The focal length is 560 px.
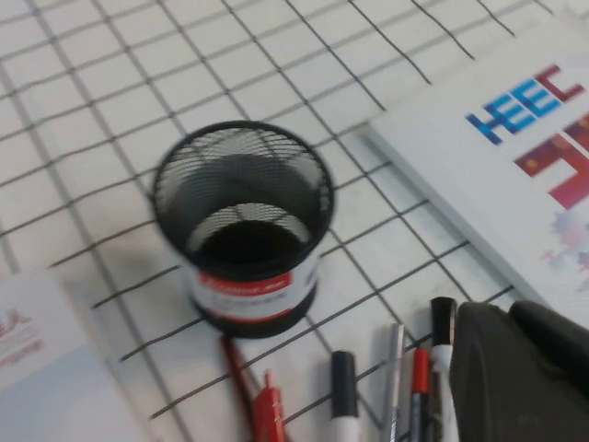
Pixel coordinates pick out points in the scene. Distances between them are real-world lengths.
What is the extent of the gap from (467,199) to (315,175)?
0.132m

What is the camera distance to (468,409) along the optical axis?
104 millimetres

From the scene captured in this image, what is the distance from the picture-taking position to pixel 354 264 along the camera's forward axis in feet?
1.188

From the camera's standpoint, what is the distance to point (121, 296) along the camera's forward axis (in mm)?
351

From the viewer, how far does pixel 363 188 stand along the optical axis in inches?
15.46

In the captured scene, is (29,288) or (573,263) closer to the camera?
(29,288)

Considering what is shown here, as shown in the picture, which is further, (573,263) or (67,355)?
(573,263)

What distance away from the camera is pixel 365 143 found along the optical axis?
0.414 meters

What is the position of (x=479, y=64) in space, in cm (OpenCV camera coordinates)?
(14.8, -12.7, 43.6)

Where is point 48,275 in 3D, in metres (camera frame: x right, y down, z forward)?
(-0.132, 0.026, 0.309)

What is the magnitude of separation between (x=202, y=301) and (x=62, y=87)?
0.776 feet

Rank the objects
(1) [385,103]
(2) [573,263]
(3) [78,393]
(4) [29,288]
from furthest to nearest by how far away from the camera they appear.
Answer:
(1) [385,103] → (2) [573,263] → (4) [29,288] → (3) [78,393]

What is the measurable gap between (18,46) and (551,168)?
0.425 metres

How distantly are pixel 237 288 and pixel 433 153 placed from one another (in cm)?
18.9

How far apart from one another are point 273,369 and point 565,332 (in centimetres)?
24.3

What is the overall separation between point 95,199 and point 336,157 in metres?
0.173

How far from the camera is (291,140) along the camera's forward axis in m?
0.297

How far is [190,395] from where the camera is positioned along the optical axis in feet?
1.046

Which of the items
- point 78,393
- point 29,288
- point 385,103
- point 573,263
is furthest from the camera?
point 385,103

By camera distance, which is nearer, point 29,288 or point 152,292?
point 29,288

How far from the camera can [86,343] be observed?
0.289 meters

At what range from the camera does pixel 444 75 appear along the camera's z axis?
1.470ft

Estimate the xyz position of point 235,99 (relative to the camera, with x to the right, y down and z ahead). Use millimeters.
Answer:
(-42, -101, 436)
